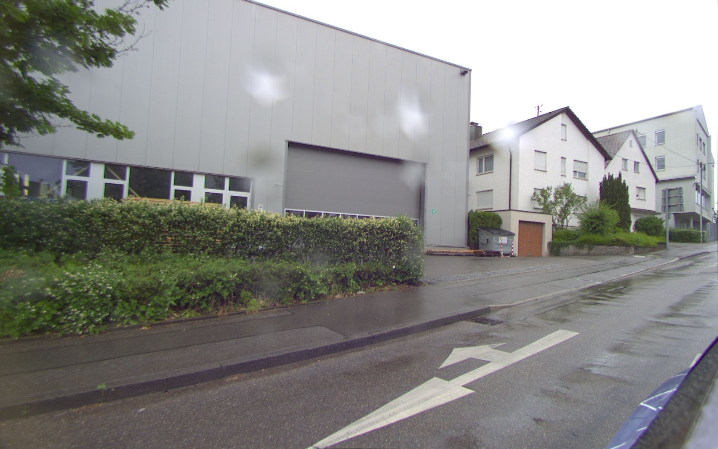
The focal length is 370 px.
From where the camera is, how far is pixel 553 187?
25306mm

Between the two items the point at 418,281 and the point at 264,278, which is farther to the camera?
the point at 418,281

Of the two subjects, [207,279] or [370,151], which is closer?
[207,279]

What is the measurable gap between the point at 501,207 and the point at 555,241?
5083mm

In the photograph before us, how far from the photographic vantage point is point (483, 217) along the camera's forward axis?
22.3 metres

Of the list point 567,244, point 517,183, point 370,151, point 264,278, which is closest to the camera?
point 264,278

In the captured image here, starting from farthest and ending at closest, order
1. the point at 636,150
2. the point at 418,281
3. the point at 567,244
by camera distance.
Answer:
the point at 636,150, the point at 567,244, the point at 418,281

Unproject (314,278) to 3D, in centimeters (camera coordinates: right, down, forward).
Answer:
(-74, 105, 697)

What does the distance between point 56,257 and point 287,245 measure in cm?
408

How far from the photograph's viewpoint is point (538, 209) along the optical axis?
1065 inches

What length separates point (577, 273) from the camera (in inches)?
488

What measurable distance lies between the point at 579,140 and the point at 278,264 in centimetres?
3077

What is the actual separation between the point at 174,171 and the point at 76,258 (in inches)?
389

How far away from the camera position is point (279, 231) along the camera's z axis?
779 centimetres

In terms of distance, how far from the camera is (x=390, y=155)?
785 inches

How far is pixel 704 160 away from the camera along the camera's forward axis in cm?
4835

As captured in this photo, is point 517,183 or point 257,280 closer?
point 257,280

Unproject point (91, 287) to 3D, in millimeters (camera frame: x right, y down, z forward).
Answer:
(-3552, 868, 5011)

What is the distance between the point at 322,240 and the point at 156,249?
3194 millimetres

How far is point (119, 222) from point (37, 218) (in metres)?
1.19

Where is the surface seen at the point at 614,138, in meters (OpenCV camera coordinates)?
(28.97, -8.70, 41.23)

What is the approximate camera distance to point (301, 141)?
1785cm

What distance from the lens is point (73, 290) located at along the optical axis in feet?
16.0
